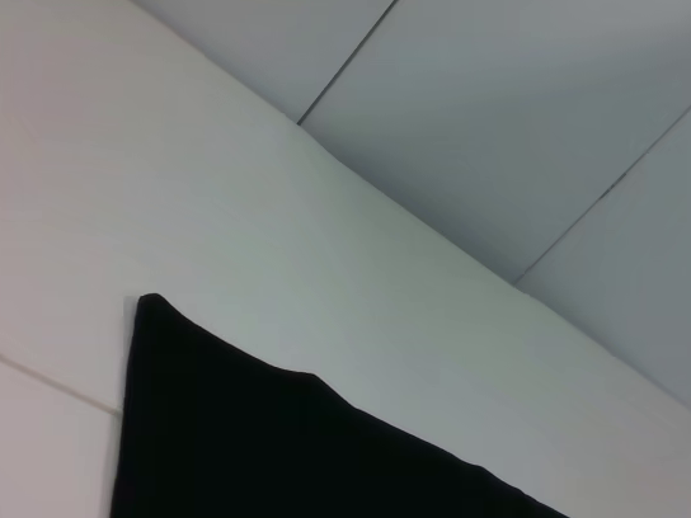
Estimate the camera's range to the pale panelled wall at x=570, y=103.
0.898 m
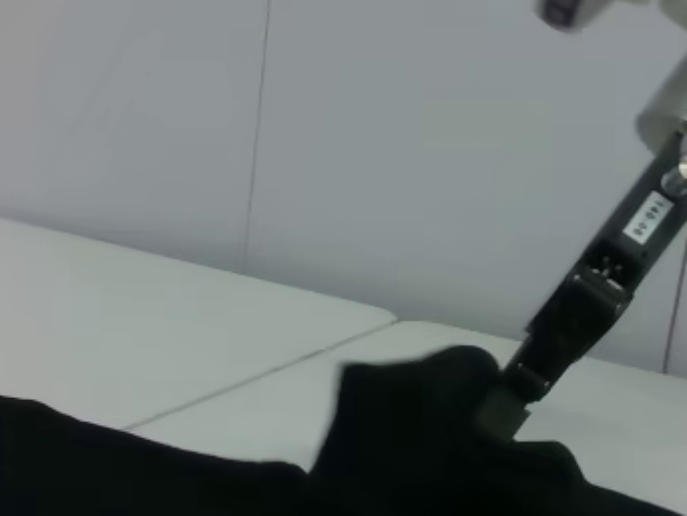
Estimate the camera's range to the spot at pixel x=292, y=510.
0.537 m
